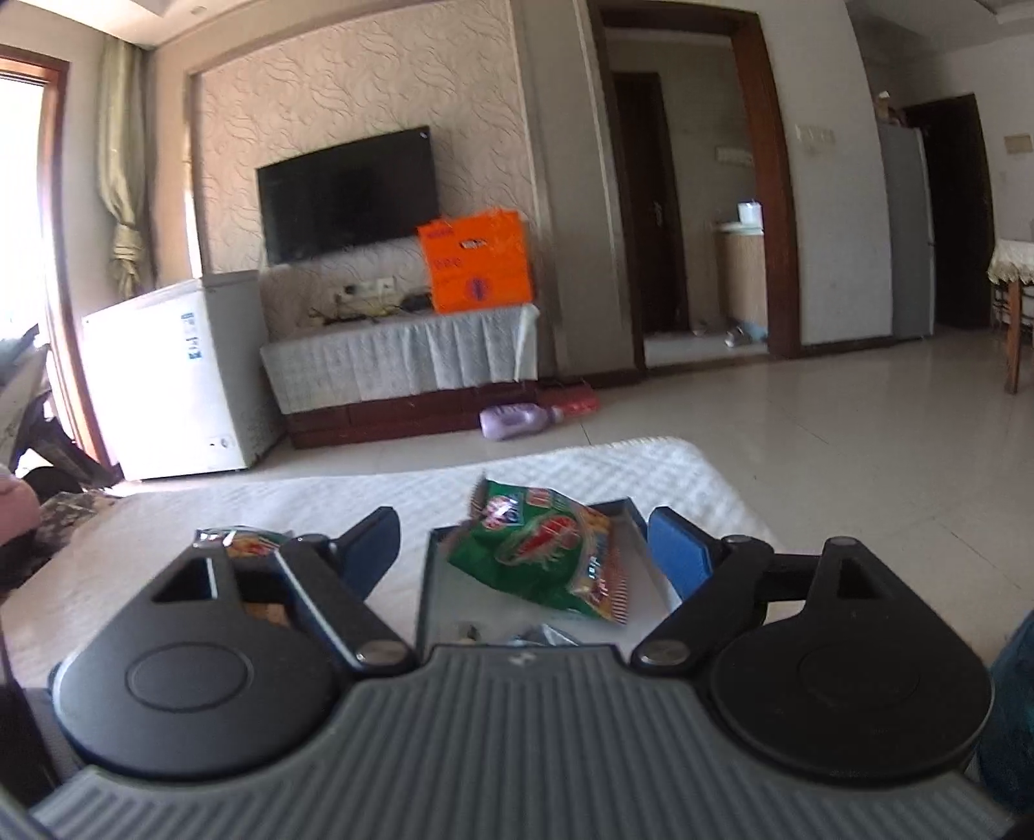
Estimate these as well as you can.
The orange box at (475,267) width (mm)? 424
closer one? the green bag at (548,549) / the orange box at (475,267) green bag
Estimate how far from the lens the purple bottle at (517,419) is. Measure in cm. 192.8
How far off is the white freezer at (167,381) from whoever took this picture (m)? 1.761
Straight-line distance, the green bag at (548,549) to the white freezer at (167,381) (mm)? 2216
